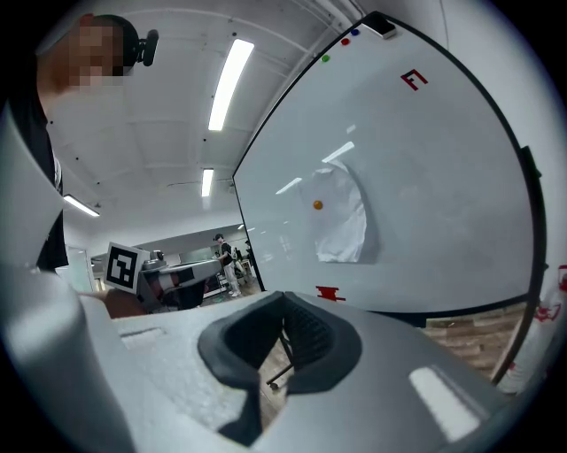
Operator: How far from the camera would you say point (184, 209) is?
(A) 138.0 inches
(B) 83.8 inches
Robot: A
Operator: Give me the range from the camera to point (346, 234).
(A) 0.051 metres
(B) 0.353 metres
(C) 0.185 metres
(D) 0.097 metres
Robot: B
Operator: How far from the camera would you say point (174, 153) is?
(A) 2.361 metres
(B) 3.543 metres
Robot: A
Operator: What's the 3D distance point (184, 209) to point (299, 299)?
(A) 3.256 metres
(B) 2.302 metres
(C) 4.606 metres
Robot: C
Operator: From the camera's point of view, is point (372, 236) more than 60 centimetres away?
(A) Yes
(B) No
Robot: B
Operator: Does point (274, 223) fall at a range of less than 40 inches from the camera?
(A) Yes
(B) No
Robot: A
